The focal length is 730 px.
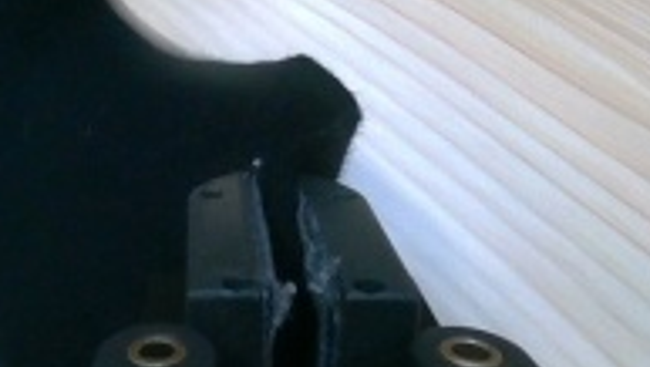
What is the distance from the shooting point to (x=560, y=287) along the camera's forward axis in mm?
153

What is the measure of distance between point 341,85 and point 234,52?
2.8 cm

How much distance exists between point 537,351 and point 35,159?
0.365 ft

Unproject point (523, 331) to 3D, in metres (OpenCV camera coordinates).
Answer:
(0.037, 0.029, 0.148)

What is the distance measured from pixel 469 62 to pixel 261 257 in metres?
0.11

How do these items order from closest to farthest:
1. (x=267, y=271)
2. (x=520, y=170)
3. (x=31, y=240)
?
(x=267, y=271) → (x=31, y=240) → (x=520, y=170)

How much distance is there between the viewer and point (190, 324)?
0.243ft

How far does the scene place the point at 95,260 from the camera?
141 millimetres

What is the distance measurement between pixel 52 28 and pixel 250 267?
124 millimetres

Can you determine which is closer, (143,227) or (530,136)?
(143,227)

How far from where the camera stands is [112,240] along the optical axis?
144 mm

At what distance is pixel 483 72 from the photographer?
17.7cm

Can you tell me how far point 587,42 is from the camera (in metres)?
0.18

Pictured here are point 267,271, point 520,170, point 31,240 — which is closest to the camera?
point 267,271

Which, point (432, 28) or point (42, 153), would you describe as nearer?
point (42, 153)

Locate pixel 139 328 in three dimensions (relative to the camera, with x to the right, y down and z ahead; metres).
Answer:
(-0.019, 0.015, 0.073)

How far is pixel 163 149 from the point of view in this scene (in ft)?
0.52

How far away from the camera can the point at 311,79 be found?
17.2 centimetres

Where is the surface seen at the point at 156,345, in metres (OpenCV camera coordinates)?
(-0.017, 0.016, 0.071)

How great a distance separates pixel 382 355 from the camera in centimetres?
7.8

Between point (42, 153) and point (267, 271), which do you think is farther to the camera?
point (42, 153)

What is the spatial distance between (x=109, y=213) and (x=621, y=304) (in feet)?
0.34

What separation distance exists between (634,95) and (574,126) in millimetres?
16
